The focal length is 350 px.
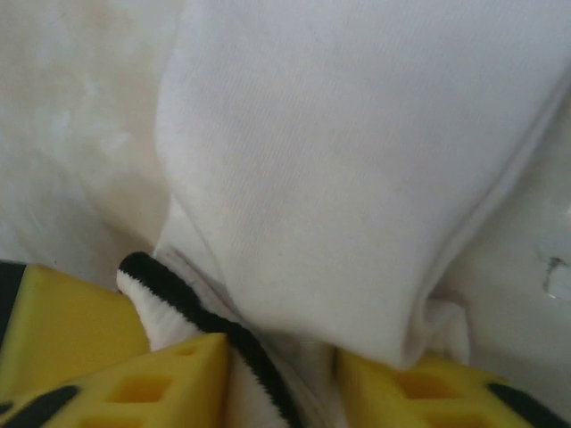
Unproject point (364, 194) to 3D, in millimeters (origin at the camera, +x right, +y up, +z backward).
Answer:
(17, 5, -75)

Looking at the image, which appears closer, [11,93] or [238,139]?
[238,139]

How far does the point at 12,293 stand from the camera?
0.281 ft

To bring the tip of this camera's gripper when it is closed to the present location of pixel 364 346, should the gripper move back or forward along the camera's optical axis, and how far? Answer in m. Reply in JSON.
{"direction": "back", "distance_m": 0.018}

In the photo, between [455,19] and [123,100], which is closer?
[455,19]

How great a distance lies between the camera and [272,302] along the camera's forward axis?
82 millimetres

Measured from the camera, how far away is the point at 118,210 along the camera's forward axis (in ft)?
0.412

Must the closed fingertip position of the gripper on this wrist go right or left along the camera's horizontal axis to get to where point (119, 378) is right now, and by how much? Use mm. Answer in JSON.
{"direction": "left", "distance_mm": 33}

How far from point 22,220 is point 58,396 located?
4.94 inches

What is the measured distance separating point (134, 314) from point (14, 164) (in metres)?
0.102

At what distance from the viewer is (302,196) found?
0.263ft

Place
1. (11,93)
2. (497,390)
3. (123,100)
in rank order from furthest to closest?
1. (11,93)
2. (123,100)
3. (497,390)

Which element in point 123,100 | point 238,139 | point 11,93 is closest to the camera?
point 238,139

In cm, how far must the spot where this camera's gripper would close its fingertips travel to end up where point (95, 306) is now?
5.3

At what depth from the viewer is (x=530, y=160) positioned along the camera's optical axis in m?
0.068

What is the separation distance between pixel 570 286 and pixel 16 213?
0.652ft

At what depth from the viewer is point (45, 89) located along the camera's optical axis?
0.130 meters

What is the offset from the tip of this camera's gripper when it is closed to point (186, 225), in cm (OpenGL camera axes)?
(-2.8, 3.3, -0.5)

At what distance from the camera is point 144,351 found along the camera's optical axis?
0.094 meters

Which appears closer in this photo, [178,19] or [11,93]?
[178,19]

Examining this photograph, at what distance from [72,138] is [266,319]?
0.335 feet

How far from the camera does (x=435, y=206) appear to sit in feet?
0.230

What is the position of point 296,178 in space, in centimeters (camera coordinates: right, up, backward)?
(0.3, 0.9, -8.1)

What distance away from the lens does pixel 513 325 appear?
76 mm

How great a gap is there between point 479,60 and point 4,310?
0.383 feet

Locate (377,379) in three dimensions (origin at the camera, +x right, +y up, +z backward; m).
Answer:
(0.019, -0.033, -0.071)
